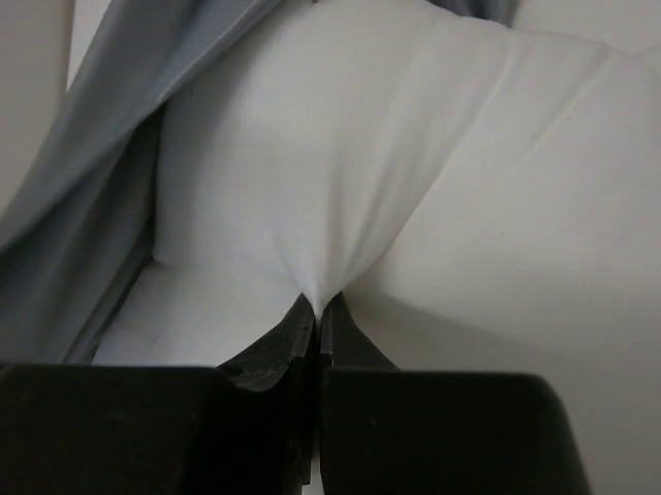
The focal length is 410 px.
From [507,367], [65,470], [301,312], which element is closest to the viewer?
[65,470]

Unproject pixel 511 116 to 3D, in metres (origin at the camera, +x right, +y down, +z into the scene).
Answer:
(0.066, -0.049, 0.155)

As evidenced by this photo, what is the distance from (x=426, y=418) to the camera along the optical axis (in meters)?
0.031

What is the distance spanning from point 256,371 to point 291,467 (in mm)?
17

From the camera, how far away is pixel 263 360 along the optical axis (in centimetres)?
8.2

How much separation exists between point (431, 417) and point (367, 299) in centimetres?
13.0

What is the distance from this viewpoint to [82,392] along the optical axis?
0.106 ft

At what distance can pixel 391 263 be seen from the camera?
6.31 inches

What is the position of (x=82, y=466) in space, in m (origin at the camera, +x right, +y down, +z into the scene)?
(-0.019, 0.016, 0.029)

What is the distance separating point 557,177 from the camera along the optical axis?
0.153 metres

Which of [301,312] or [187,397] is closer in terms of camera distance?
[187,397]

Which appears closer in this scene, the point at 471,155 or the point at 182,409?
the point at 182,409

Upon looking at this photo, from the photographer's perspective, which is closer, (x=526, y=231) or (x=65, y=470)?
(x=65, y=470)

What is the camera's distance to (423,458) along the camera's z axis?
29 mm

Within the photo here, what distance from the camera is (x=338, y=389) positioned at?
1.29 inches

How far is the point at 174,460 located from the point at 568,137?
0.170m

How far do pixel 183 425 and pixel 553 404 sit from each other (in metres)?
0.029

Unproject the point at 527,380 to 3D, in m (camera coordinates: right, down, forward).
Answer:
(0.016, 0.011, 0.034)

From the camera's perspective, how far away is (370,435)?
0.030 metres

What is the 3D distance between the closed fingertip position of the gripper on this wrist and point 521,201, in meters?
0.083

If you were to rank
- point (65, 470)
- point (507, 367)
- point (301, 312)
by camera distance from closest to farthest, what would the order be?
point (65, 470) < point (301, 312) < point (507, 367)

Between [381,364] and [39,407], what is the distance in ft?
0.193

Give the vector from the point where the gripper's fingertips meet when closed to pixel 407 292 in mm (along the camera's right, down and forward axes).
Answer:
(33, 0, 11)

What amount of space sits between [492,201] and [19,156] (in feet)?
2.059

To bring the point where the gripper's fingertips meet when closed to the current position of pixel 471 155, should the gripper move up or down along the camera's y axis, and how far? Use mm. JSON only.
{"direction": "up", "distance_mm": 54}

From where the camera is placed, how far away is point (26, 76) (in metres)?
0.512
